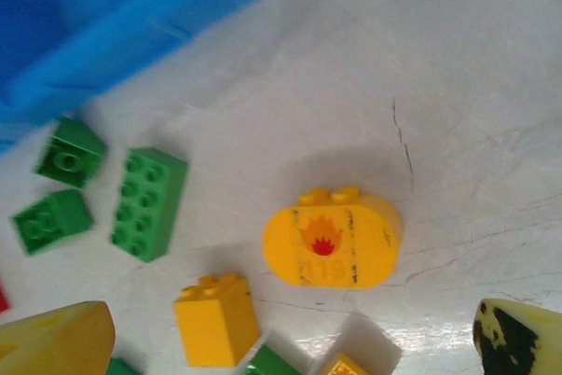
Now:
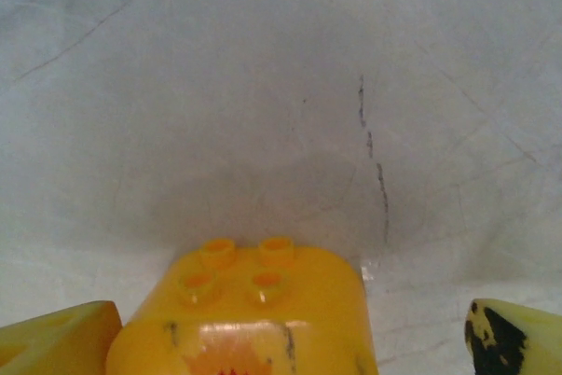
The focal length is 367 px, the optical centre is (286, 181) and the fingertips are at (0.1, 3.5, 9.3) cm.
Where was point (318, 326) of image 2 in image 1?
[365, 210]
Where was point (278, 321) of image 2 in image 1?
[345, 208]
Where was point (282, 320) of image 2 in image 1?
[348, 207]
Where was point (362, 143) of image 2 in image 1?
[395, 134]
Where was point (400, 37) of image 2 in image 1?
[412, 80]
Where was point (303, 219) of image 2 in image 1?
[365, 178]
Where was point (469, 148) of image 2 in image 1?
[456, 134]
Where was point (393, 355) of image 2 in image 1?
[422, 269]
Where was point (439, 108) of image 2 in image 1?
[436, 114]
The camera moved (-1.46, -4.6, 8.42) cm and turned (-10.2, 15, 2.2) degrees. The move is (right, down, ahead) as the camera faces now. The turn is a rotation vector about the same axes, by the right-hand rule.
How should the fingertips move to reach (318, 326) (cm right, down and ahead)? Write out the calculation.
Match in image 1: (365, 210)
Lens distortion: small
Without the rotation = (365, 210) rotated by (10.2, -15, -2.2) degrees = (267, 143)
Shift in y = 143 - 326 = -183 px
Pixels from centre = 143 - 181 = -38 px
Depth = (focal length · move down - pixels from centre · move ahead) / shift = (367 · (-4.6) - (-38) · 8.42) / (-183) = (-1688.2 - (-319.96)) / (-183) = -1368.24 / (-183) = 7.5 cm
Right of the camera = (x - centre x) · depth / focal length = (318 - 286) · 7.5 / 367 = 0.7 cm
Down from the camera = (y - centre y) · depth / focal length = (326 - 181) · 7.5 / 367 = 3.0 cm
From the fingertips = (right, down, depth) - fingertips = (0.7, 3.0, 7.5) - (0.1, 3.5, 9.3) = (0.6, -0.5, -1.8) cm
If I closed now, would that point be between the fingertips? maybe
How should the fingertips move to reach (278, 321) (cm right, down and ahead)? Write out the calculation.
Match in image 1: (345, 208)
Lens distortion: small
Without the rotation = (345, 208) rotated by (10.2, -15, -2.2) degrees = (248, 142)
Shift in y = 142 - 321 = -179 px
Pixels from centre = 142 - 181 = -39 px
Depth = (focal length · move down - pixels from centre · move ahead) / shift = (367 · (-4.6) - (-39) · 8.42) / (-179) = (-1688.2 - (-328.38)) / (-179) = -1359.82 / (-179) = 7.6 cm
Right of the camera = (x - centre x) · depth / focal length = (278 - 286) · 7.6 / 367 = -0.2 cm
Down from the camera = (y - centre y) · depth / focal length = (321 - 181) · 7.6 / 367 = 2.9 cm
From the fingertips = (right, down, depth) - fingertips = (-0.2, 2.9, 7.6) - (0.1, 3.5, 9.3) = (-0.3, -0.6, -1.7) cm
If I closed now, would that point be between the fingertips? maybe
